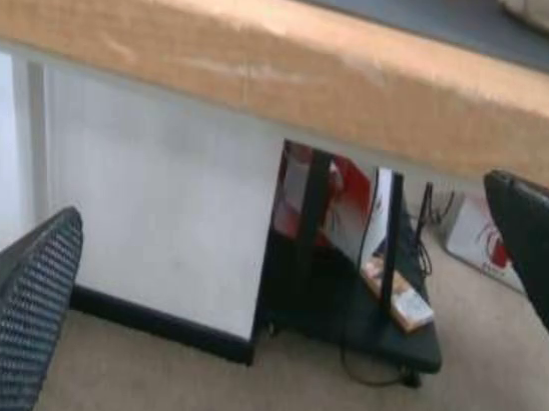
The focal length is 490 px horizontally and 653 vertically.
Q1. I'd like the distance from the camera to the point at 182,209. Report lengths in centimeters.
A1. I'd estimate 93.6 centimeters.

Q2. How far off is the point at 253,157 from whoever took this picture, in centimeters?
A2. Looks like 88.6 centimeters.

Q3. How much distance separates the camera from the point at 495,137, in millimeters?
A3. About 146 millimeters.

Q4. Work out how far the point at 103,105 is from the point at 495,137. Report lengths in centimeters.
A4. approx 81.8 centimeters

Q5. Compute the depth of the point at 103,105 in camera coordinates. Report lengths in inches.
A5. The depth is 34.0 inches.

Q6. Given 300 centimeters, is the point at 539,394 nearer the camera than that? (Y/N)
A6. Y

